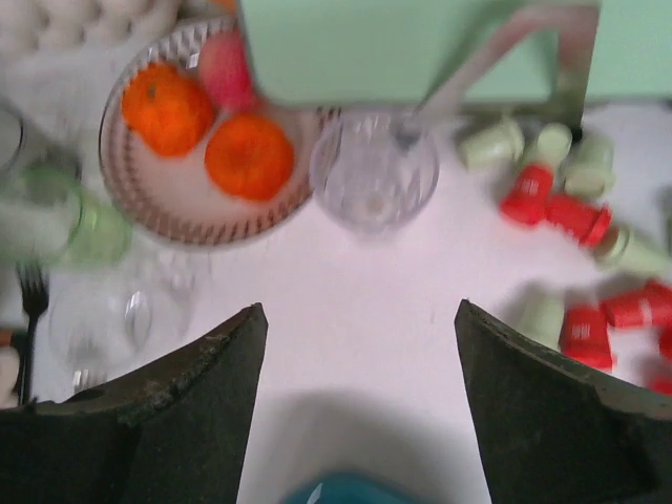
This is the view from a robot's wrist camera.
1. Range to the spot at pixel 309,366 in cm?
Relative to the camera, the spot at pixel 309,366 sits at a depth of 32.7 cm.
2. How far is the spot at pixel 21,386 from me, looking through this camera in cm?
The range from the camera to the spot at pixel 21,386 is 33.9 cm.
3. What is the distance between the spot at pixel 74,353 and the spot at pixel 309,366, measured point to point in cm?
The 3D distance between the spot at pixel 74,353 and the spot at pixel 309,366 comes to 20.3 cm.
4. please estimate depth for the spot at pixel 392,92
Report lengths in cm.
The z-distance from the camera to the spot at pixel 392,92 is 30.6 cm.
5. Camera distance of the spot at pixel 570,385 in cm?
Looking through the camera, the spot at pixel 570,385 is about 7.6 cm away.
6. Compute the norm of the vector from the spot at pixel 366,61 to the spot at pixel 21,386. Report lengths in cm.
The direct distance between the spot at pixel 366,61 and the spot at pixel 21,386 works out to 38.0 cm.
